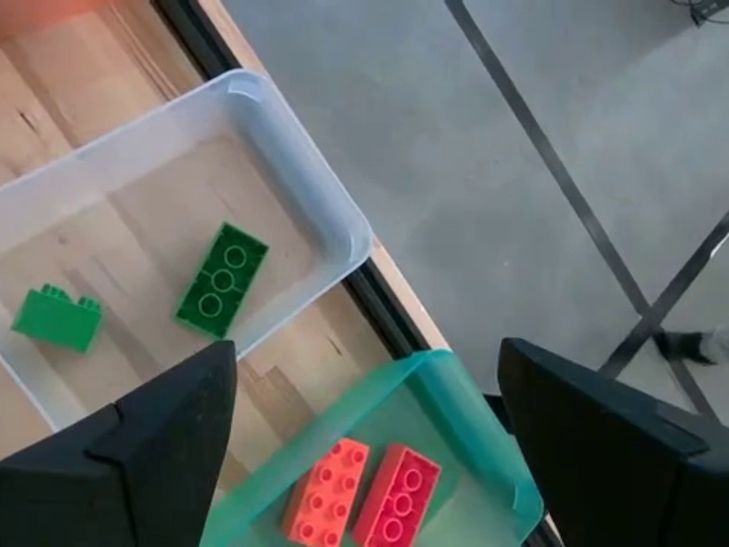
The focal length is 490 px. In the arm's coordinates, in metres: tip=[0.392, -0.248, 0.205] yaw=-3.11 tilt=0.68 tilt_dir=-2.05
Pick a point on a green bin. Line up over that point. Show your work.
Green bin: pixel (470, 397)
Going straight down, the gripper lands at: (215, 376)
Gap right in the picture ≈ 0.146 m
Gap up in the picture ≈ -0.013 m
Picture right, in the arm's axes = (cos(yaw), sin(yaw)) = (cos(-3.11), sin(-3.11)) = (-1.000, -0.032)
Picture up, in the arm's axes = (-sin(yaw), cos(yaw)) = (0.032, -1.000)
Move = gap right × picture right + gap up × picture up = 0.146 × (-1.000, -0.032) + (-0.013) × (0.032, -1.000) = (-0.146, 0.008) m
Target = tip + move = (0.392, -0.248) + (-0.146, 0.008) = (0.246, -0.240) m
Length of the move = √((-0.146)² + 0.008²) = 0.146 m
Lined up already (within 0.02 m)? 0.146 ≥ 0.02, so no
